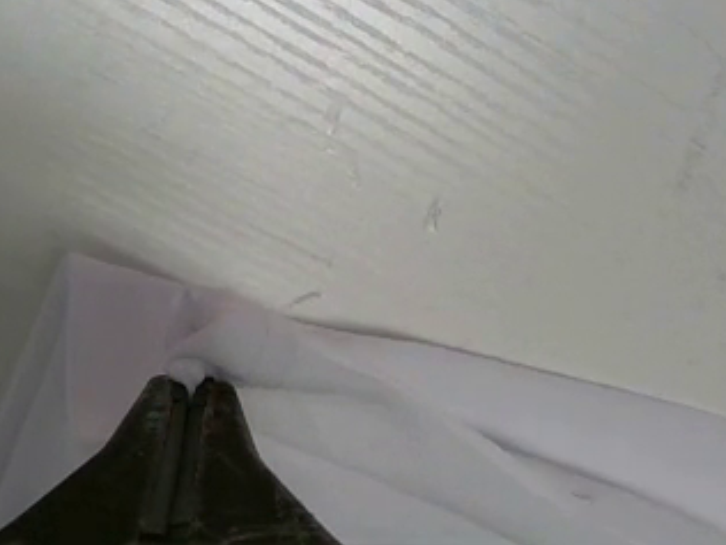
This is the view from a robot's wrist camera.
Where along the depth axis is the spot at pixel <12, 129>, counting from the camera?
Approx. 18 centimeters.

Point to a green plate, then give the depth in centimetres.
No green plate in view, so I can't say.

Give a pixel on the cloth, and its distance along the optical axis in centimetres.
<543, 454>, 24 centimeters

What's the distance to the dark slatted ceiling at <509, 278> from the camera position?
I don't see the dark slatted ceiling anywhere in the frame.

